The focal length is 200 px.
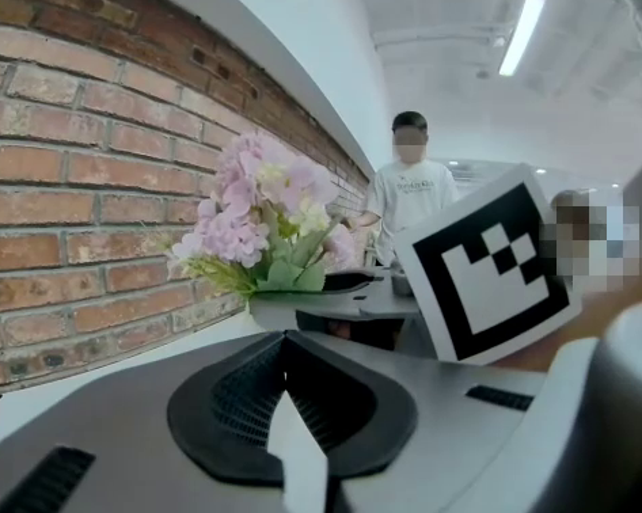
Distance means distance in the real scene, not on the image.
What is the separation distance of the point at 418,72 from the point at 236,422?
3597 millimetres

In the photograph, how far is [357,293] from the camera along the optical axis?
0.383ft

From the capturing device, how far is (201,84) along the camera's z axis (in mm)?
295

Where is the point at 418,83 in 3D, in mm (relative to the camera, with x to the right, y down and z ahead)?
(1571, -2504, 2375)

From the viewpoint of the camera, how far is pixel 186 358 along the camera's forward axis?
7.2 centimetres

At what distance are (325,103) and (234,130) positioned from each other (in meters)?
0.358

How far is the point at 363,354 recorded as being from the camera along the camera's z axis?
87mm

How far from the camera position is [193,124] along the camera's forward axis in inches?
12.19

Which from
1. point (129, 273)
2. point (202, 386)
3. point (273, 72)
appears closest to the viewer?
point (202, 386)

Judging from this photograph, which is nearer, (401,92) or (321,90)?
(321,90)

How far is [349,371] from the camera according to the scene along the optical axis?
0.243 feet

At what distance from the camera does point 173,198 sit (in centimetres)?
31.0

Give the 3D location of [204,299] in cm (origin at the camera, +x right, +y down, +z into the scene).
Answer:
(-26.4, 10.4, 41.9)

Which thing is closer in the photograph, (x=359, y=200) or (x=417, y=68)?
(x=359, y=200)

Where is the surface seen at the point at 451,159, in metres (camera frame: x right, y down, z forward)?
(2.247, -1.563, 3.030)

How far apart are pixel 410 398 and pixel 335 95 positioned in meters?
0.840

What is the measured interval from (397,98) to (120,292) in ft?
13.114

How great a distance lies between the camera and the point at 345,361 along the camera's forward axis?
0.263ft

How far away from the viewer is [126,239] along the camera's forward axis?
244 millimetres

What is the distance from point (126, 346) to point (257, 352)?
1.251 ft

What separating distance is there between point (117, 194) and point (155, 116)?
15.8 centimetres

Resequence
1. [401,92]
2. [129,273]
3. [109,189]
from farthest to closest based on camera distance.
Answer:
1. [401,92]
2. [129,273]
3. [109,189]
